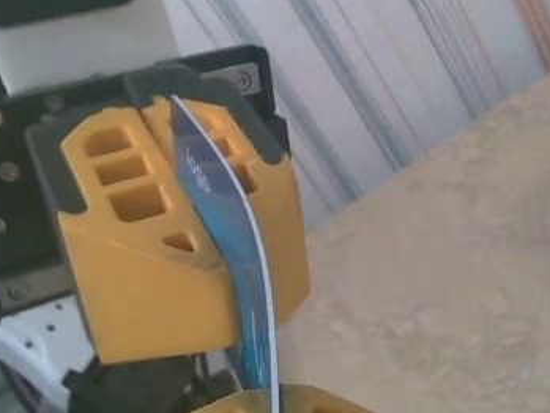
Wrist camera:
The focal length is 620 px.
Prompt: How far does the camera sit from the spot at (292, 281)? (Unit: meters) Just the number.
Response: 0.133

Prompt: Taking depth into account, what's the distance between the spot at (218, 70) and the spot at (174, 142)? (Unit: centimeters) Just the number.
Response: 5.9

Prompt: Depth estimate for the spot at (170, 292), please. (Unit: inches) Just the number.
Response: 4.5

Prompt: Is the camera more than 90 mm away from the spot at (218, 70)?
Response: yes

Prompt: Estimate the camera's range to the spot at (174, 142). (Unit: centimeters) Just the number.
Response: 13.9

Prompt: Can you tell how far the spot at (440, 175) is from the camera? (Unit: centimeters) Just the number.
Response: 66.0

